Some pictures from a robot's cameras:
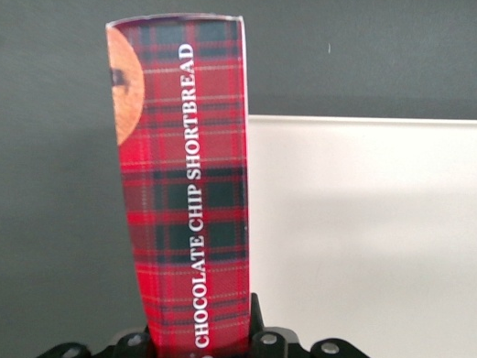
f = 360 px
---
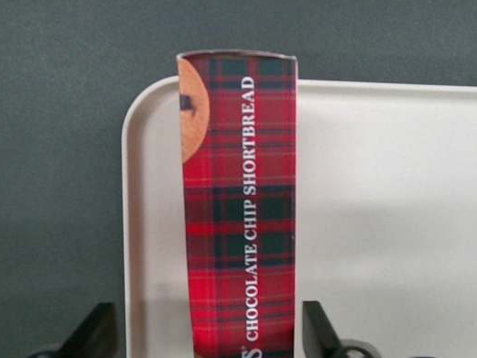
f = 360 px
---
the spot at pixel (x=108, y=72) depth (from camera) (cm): 20
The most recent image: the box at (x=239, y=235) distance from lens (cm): 13
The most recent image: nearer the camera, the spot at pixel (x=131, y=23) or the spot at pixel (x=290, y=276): spot at pixel (x=290, y=276)
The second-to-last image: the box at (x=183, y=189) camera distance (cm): 10
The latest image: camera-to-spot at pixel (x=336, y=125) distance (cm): 21
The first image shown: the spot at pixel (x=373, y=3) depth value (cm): 31
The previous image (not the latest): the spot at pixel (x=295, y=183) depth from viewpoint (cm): 33
